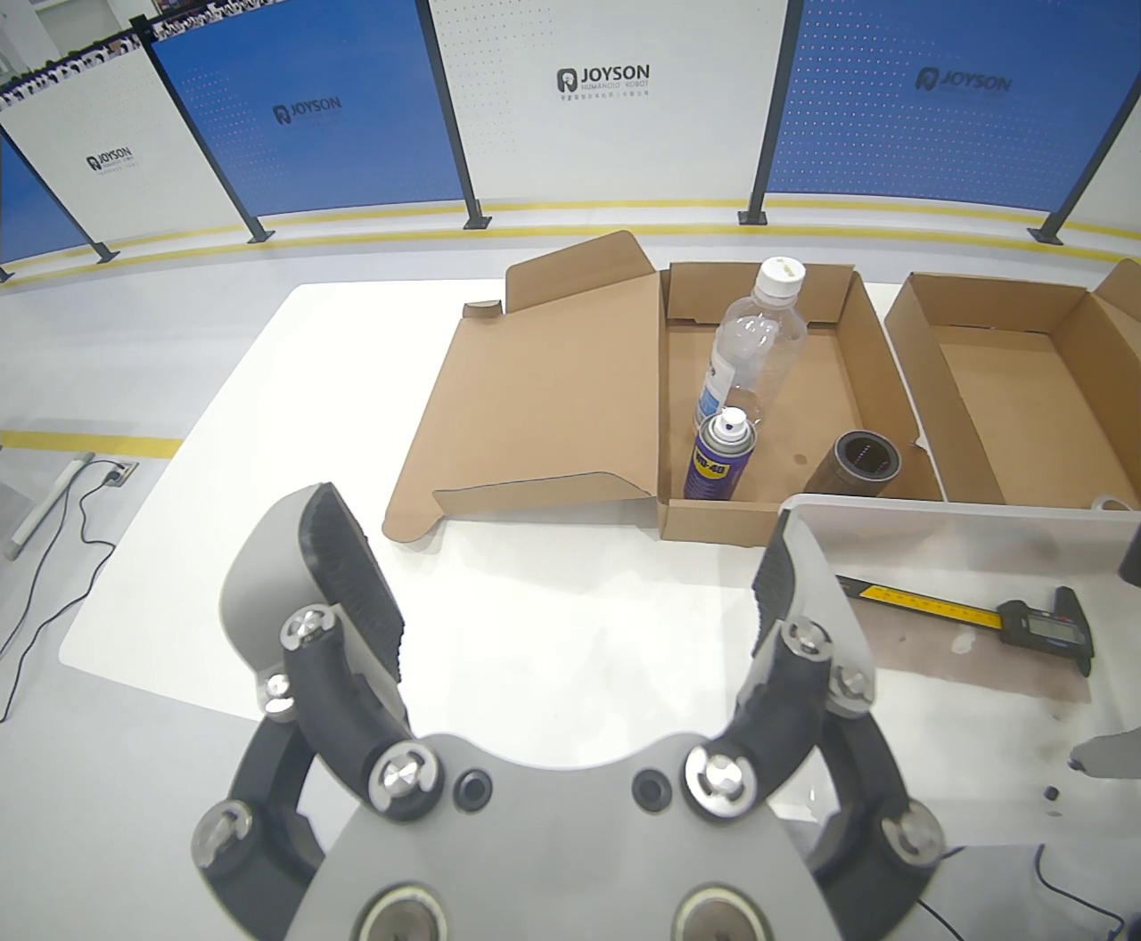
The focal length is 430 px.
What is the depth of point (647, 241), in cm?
206.9
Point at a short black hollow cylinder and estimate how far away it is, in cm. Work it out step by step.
Location: (856, 463)
Edges: (827, 453), (882, 490)
Apparent size = √((882 - 827)² + (490 - 453)²) = 66 px
True size ≈ 4.9 cm
Depth = focal length × true size / apparent size = 430 × 4.9 / 66 = 31.9 cm
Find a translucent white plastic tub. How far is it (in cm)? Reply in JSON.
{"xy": [935, 510], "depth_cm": 27.7}
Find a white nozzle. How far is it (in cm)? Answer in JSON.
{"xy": [733, 423], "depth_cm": 31.0}
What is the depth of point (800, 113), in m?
1.74
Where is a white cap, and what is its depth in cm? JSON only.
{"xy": [781, 280], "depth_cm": 27.9}
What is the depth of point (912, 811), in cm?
6.4
